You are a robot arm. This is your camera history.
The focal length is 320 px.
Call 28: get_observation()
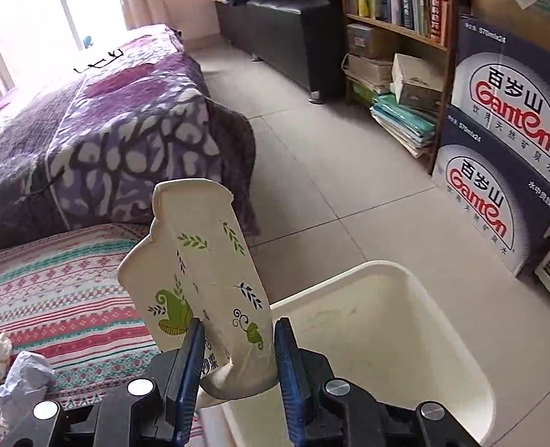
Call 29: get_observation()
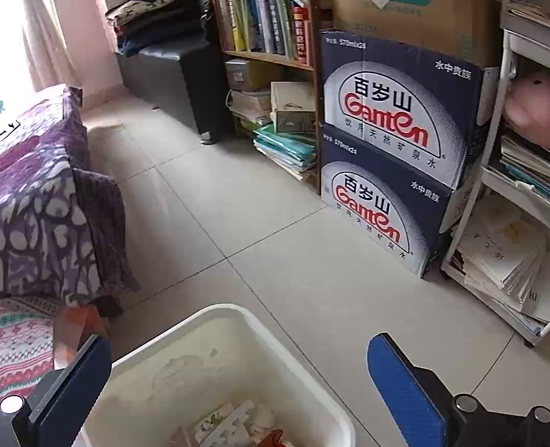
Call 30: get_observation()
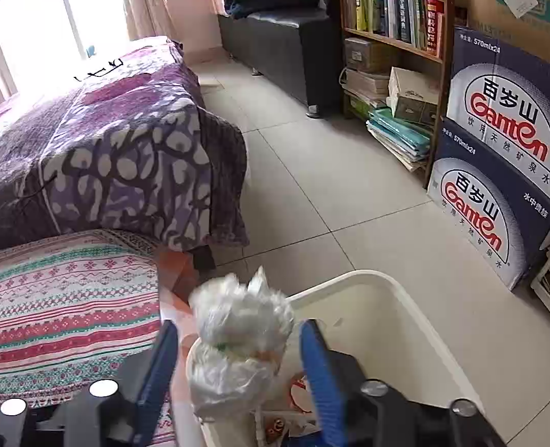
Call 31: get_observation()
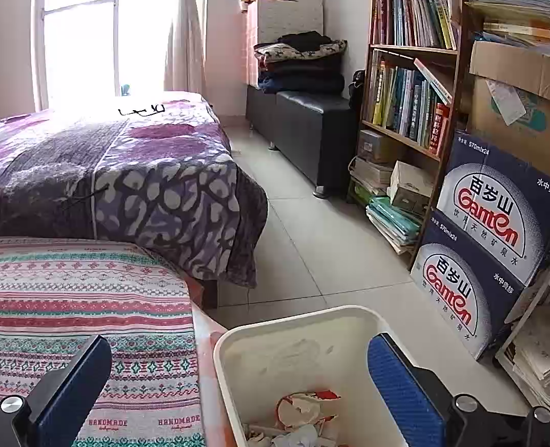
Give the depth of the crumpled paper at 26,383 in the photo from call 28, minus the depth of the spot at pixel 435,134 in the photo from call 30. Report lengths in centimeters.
-49.8cm
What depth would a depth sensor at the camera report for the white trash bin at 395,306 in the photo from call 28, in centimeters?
33.0cm
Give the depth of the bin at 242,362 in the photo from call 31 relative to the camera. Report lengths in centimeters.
36.4cm
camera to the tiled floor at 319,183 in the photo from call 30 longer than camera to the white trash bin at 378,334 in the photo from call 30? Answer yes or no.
yes
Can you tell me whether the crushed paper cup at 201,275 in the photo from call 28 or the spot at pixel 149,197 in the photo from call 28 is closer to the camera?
the crushed paper cup at 201,275 in the photo from call 28
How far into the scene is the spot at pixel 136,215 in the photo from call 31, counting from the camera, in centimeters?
52.9cm
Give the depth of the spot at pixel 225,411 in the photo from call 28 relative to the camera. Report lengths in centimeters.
22.5cm
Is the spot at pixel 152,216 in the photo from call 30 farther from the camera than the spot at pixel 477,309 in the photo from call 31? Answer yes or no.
no
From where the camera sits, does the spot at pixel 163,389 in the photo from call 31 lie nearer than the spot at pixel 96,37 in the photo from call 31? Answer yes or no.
yes
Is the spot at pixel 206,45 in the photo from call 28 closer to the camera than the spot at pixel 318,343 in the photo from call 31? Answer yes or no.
no
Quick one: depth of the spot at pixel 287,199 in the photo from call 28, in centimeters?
78.8cm
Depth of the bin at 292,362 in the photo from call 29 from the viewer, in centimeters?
27.8cm
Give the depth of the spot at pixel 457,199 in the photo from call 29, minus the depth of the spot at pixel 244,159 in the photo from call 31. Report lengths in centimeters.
-118.9cm
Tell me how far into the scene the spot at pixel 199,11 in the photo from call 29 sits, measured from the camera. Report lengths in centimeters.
140.1cm
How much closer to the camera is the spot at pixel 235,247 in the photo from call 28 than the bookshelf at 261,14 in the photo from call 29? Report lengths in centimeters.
66.5cm
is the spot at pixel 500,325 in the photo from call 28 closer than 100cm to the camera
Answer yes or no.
yes
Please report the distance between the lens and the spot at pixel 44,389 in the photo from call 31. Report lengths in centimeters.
6.0cm
